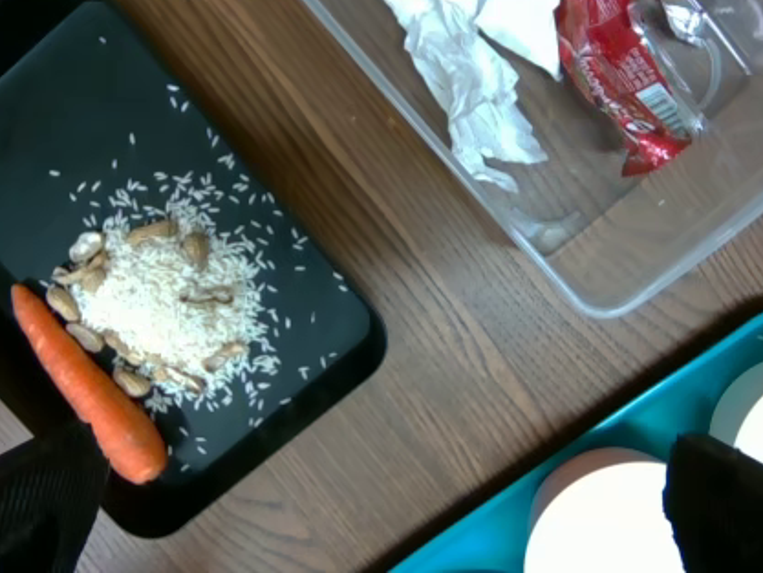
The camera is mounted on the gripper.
Is the red wrapper located on the left relative to the gripper in this image?
[A] Yes [B] No
-> B
Is the carrot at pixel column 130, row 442 located on the left relative to the gripper in this image?
[A] No [B] Yes
-> B
Is the black tray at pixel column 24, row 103 located on the left relative to the gripper in this image?
[A] No [B] Yes
-> B
Estimate how much forward motion is left before the fingertips draw even with the black tray.
[A] 0.26 metres [B] 0.12 metres
-> A
tell me up or down in the wrist image to point at the red wrapper
[A] down [B] up
-> B
How far does the hand have to reach forward to get level with the carrot?
[A] 0.05 metres [B] 0.09 metres [C] 0.17 metres [D] 0.03 metres
-> C
How far must you still advance to be level with the red wrapper?
[A] 0.25 metres [B] 0.18 metres
-> A
